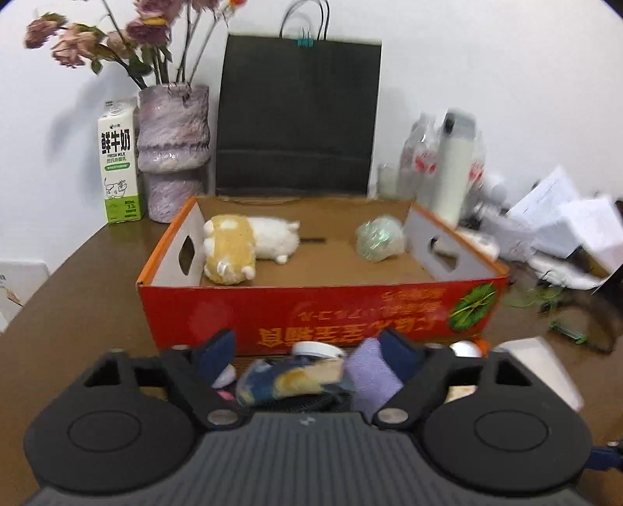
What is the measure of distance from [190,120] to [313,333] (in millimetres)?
380

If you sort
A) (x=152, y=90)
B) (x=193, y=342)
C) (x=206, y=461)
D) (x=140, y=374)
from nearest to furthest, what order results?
1. (x=206, y=461)
2. (x=140, y=374)
3. (x=193, y=342)
4. (x=152, y=90)

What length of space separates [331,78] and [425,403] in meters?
0.459

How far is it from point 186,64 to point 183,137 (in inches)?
4.75

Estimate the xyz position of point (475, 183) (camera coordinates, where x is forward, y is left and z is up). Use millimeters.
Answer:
(557, -370, 172)

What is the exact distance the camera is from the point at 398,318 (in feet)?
0.760

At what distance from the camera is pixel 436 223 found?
0.367m

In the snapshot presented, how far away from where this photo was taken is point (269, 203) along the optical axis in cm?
39.6

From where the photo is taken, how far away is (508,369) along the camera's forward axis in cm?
7.6

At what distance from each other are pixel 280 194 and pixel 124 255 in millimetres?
266

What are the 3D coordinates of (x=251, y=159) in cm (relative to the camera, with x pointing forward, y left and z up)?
(43.8, 9.2, 16.1)

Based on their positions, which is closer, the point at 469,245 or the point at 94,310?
the point at 94,310

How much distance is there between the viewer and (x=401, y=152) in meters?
0.564

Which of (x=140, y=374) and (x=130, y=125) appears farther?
(x=130, y=125)

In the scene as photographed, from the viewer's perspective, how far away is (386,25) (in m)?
0.426

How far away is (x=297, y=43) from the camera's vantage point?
367 mm

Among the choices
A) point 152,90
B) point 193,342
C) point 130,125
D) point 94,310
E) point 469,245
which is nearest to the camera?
point 193,342

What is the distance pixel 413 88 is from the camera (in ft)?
1.627

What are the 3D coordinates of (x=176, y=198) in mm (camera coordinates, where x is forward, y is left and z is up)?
(451, 226, 106)

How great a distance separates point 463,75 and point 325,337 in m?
0.625

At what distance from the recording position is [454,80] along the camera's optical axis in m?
0.485

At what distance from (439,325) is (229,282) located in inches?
8.39

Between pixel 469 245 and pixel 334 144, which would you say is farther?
pixel 334 144
